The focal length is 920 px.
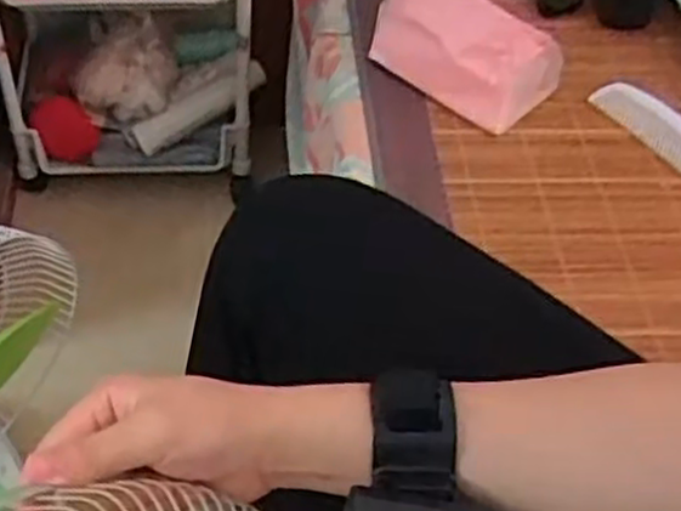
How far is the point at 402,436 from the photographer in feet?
1.293

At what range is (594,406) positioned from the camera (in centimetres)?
40.8

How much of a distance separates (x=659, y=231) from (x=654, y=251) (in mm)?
25

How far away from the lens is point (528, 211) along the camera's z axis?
77.3 cm

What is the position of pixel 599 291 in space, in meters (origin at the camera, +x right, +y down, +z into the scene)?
(0.191, 0.028, 0.724)

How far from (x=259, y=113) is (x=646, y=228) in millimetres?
554

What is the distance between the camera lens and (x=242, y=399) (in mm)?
389

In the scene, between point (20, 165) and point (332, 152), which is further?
point (20, 165)

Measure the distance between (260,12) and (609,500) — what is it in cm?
77.5

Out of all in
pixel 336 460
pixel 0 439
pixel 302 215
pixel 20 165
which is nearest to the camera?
pixel 336 460

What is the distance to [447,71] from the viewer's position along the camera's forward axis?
81.6 centimetres

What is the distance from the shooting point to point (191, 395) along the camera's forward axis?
37.9 centimetres

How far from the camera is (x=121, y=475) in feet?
1.177

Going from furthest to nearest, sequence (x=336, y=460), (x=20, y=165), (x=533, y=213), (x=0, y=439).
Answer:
(x=20, y=165) > (x=0, y=439) > (x=533, y=213) > (x=336, y=460)

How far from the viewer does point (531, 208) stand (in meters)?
0.774

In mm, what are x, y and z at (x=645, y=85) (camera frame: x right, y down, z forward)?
(277, -156, 908)

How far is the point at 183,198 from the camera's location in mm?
1164

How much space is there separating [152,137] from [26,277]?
0.474 m

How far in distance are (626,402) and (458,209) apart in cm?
37.9

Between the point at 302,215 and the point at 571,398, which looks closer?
the point at 571,398

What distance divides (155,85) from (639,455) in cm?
84.7

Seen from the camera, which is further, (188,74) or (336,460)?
(188,74)

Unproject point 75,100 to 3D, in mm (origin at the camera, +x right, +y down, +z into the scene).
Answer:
(-319, -188, 1083)
